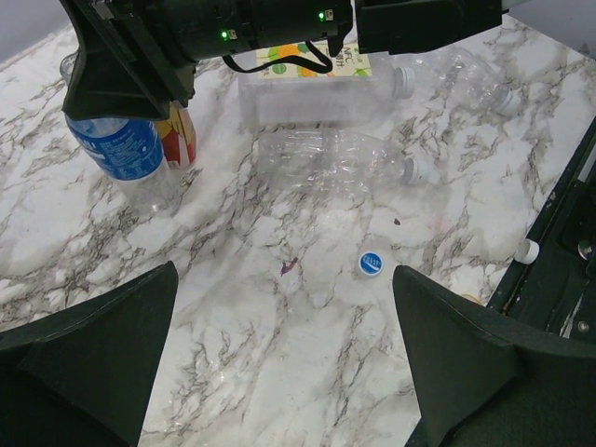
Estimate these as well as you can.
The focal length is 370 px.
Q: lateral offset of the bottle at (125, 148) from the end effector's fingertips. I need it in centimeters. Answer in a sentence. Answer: Laterally, the bottle at (125, 148) lies away from the gripper tips by 14.3 centimeters left.
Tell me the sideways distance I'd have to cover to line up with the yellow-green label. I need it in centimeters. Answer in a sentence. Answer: Centering the tool tip on the yellow-green label calls for a sideways translation of 6.8 centimeters right.
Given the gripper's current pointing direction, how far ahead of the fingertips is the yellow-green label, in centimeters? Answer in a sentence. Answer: For the fingertips to be even with the yellow-green label, the arm must advance 35.8 centimeters.
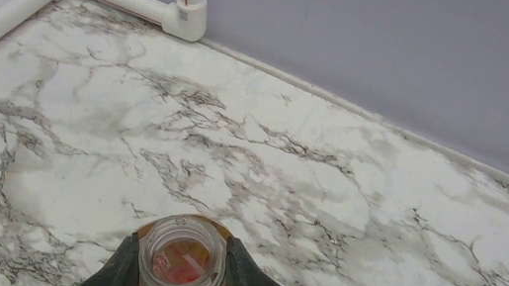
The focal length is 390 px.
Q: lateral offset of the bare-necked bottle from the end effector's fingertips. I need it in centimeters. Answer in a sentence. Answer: Laterally, the bare-necked bottle lies away from the gripper tips by 0.2 centimeters left.
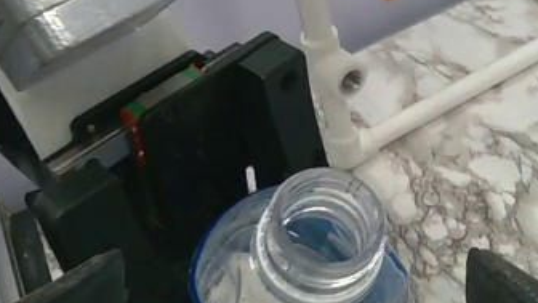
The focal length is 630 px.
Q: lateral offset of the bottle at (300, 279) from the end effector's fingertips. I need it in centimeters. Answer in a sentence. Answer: Laterally, the bottle at (300, 279) lies away from the gripper tips by 0.2 centimeters right.
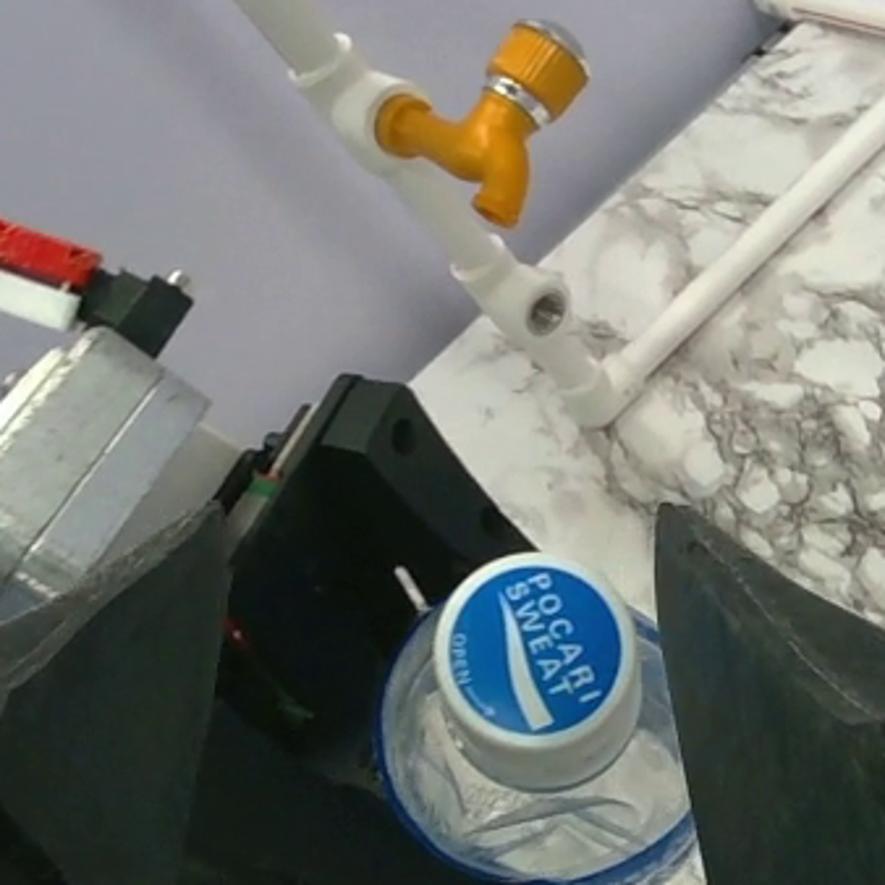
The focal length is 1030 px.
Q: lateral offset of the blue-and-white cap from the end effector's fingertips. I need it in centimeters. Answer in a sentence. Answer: Laterally, the blue-and-white cap lies away from the gripper tips by 1.4 centimeters right.
